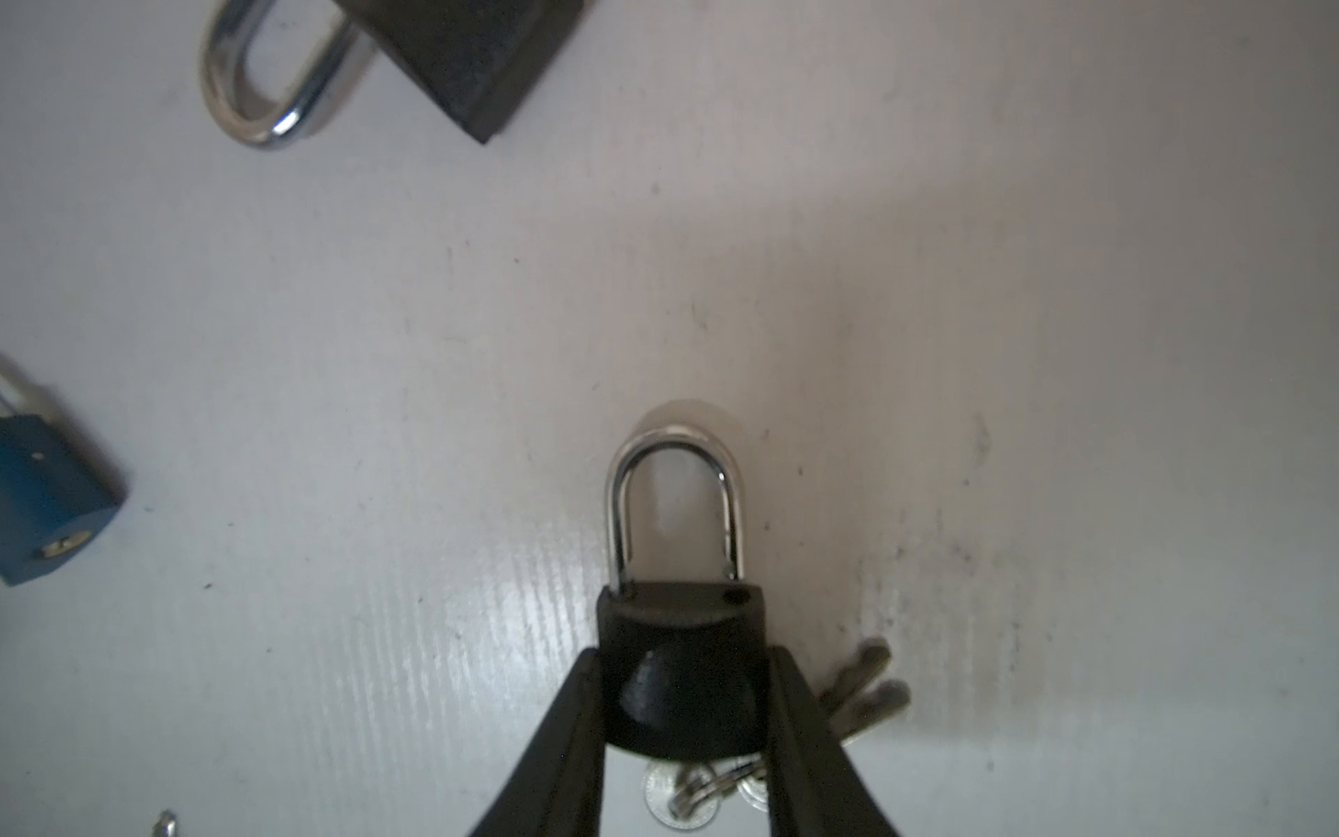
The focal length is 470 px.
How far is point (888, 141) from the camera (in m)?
0.081
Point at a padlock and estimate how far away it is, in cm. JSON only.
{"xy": [681, 632], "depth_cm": 8.2}
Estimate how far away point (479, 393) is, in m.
0.093
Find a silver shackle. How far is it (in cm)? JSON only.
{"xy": [676, 437], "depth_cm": 9.0}
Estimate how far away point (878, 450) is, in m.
0.089
